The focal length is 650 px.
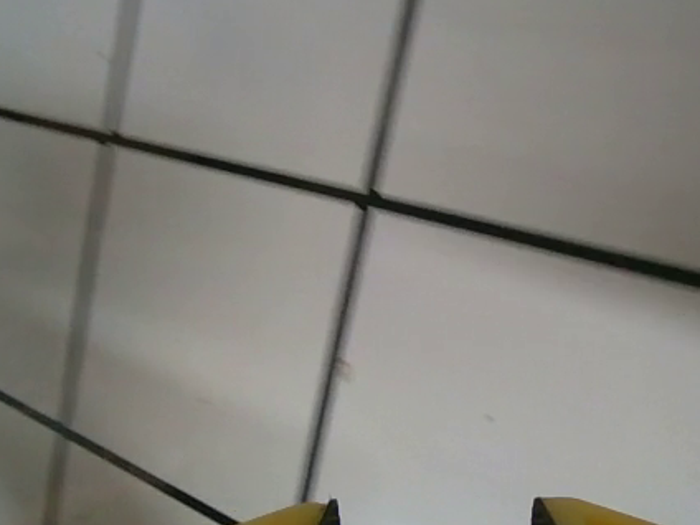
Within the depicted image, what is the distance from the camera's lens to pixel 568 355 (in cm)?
13.9

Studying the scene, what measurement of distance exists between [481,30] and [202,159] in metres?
0.090

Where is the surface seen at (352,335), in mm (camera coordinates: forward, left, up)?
(169, -1, -19)

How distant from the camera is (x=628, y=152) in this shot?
13.3 cm

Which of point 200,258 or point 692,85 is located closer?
point 692,85

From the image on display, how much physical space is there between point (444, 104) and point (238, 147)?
6.4 centimetres

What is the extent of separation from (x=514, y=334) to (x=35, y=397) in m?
0.178

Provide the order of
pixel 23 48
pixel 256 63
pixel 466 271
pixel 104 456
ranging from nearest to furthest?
pixel 466 271, pixel 256 63, pixel 104 456, pixel 23 48

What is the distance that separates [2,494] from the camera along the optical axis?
0.250 meters

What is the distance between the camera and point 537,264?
0.470 feet

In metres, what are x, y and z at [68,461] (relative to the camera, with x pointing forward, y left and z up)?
(0.230, 0.096, -0.068)

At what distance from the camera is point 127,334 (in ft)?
0.703

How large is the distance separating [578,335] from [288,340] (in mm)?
79

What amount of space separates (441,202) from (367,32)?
49mm

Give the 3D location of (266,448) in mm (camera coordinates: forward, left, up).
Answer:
(184, 23, -52)

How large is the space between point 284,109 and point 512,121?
0.065 m

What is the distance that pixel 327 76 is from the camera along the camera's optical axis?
0.174 metres

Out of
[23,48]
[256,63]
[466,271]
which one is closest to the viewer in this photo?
[466,271]

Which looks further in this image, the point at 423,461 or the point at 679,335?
the point at 423,461

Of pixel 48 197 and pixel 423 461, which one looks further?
pixel 48 197

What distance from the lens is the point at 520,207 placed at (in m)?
0.146

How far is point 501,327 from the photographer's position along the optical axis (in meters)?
0.147

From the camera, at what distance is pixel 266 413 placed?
0.603 feet
